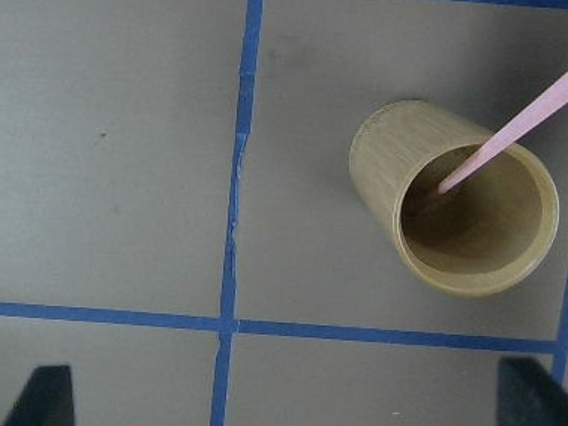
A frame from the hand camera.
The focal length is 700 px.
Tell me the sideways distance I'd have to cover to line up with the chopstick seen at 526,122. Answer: Right by 11.3 centimeters.
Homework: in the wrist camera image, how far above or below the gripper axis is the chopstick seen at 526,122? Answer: Up by 4.4 centimeters.
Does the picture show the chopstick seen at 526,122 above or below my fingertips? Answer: Above.
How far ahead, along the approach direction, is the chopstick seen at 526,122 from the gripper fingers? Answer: About 13.9 centimeters.
